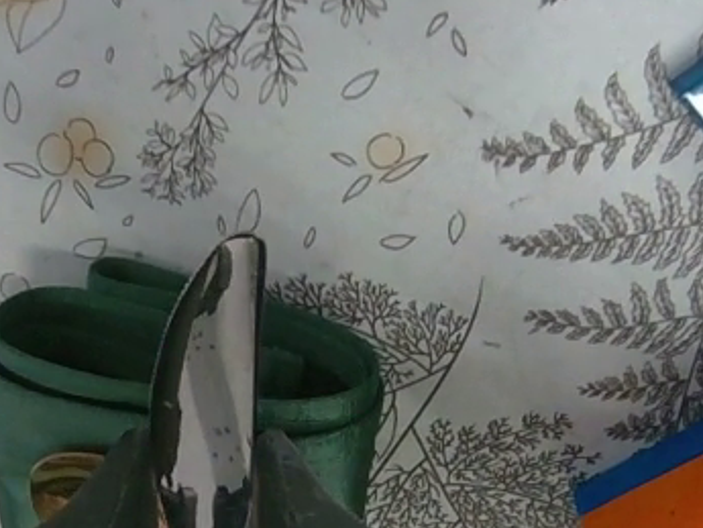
The thin dark knife at pixel x=219, y=355 appears at a camera distance of 13 cm.
The spot at x=257, y=66 appears at a camera distance of 18 cm.
The spot at x=646, y=304 appears at a camera distance of 19 cm.
The spot at x=7, y=343 appears at a camera distance of 17 cm.
The spot at x=109, y=111 appears at a camera distance of 19 cm.
The spot at x=422, y=308 appears at a camera distance of 20 cm.
The 3D distance between the thin dark knife at pixel x=219, y=355 and the spot at x=7, y=343 comes to 7 cm.
Looking through the camera, the spot at x=410, y=119 is about 18 cm away.
